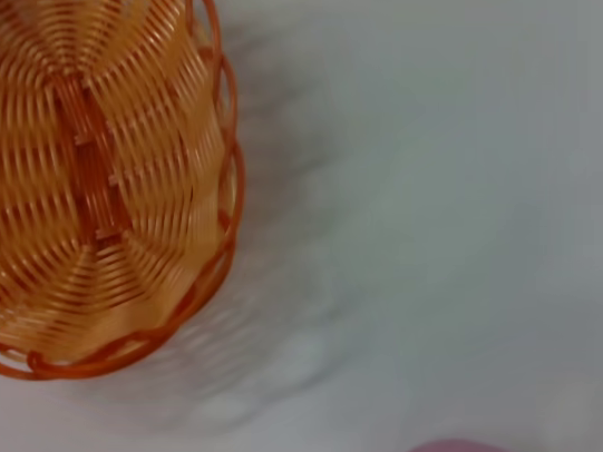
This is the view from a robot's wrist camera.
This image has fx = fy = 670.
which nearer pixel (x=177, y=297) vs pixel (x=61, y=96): pixel (x=177, y=297)
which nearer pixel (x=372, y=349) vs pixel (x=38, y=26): pixel (x=372, y=349)
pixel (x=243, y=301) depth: 24.3 cm
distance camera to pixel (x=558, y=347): 22.8 cm
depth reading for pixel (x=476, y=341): 23.1 cm
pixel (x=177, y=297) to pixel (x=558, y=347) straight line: 12.9 cm
